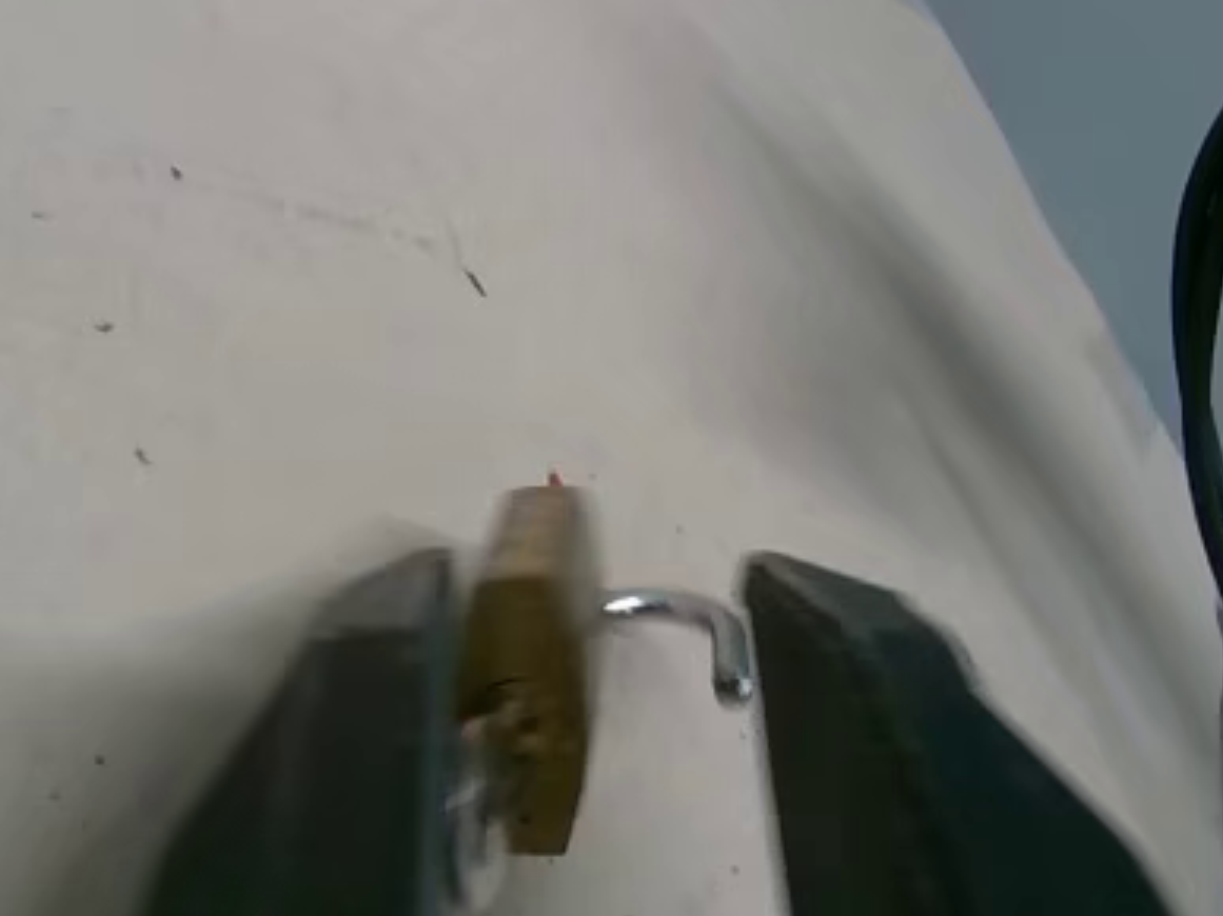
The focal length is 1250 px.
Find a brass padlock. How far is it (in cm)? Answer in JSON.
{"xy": [532, 620], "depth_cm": 9.2}
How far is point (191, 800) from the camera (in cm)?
8.8
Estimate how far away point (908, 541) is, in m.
0.230
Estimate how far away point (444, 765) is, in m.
0.071
